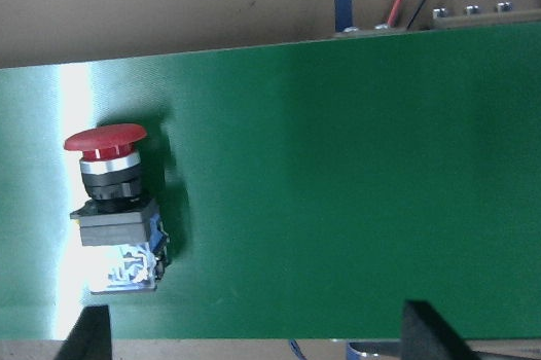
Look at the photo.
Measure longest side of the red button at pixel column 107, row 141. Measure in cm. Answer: 4 centimeters
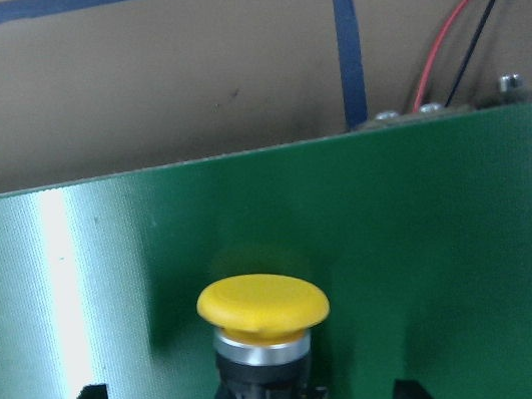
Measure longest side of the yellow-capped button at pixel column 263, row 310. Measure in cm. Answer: 4 centimeters
